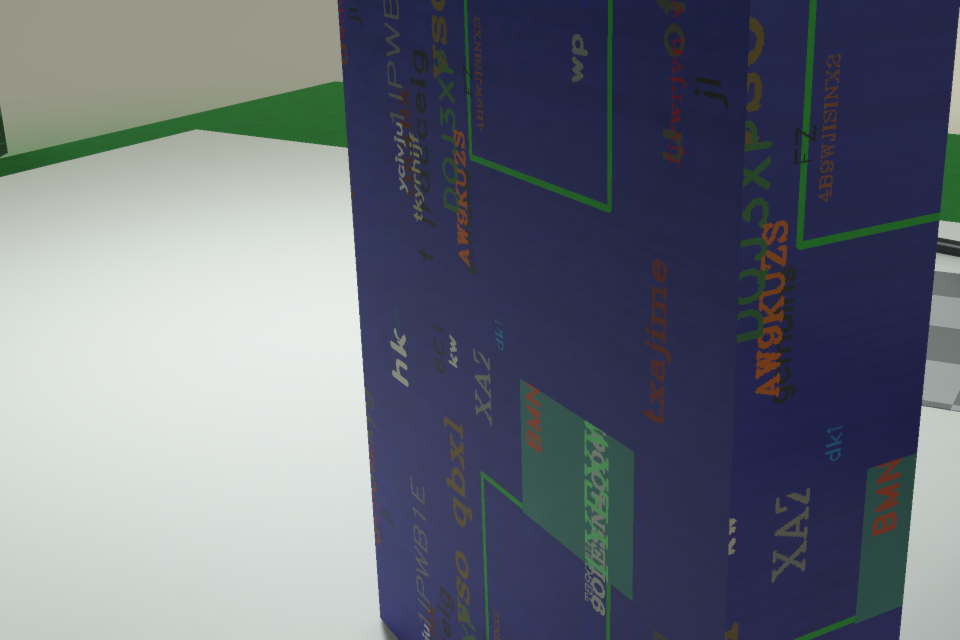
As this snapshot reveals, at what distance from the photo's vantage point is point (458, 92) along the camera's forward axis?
32.4 centimetres

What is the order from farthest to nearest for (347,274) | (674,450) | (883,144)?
(347,274) > (674,450) > (883,144)

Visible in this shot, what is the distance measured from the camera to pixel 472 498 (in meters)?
0.365

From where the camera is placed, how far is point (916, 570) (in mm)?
478

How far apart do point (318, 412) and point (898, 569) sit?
39.4 centimetres

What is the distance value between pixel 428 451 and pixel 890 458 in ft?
0.513

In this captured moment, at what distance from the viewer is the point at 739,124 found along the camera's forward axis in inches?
8.97

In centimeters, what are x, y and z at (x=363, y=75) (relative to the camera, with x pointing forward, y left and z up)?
(37.7, 3.5, 7.4)

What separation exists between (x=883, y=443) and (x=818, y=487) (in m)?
0.019

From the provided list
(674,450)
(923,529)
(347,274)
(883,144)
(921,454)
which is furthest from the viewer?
(347,274)

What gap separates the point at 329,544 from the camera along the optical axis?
511 mm

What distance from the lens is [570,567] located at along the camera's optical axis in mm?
319

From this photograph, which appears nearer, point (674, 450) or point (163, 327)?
point (674, 450)

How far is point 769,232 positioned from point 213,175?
38.02 inches

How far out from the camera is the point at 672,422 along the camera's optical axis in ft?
0.870

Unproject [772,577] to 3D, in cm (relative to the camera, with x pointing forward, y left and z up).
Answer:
(26.5, -6.2, -5.4)

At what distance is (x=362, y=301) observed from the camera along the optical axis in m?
0.413

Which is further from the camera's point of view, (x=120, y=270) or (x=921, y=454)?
(x=120, y=270)

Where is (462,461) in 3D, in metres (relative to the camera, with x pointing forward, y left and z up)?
(0.366, 0.005, -0.041)

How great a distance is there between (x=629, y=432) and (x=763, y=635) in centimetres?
5.2

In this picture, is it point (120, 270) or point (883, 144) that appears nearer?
point (883, 144)

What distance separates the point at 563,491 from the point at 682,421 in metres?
0.061

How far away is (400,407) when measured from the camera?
401 mm
